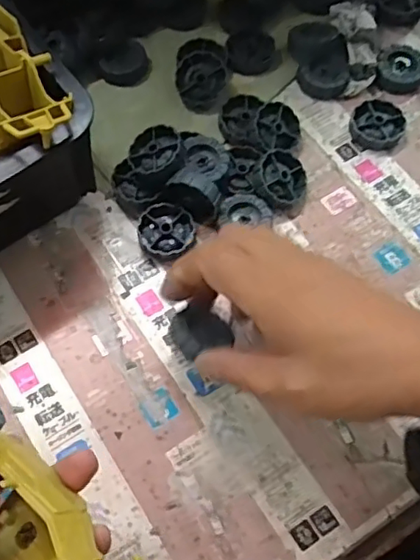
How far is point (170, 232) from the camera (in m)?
0.407
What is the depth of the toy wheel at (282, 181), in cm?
42.0
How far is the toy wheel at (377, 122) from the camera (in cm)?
44.4
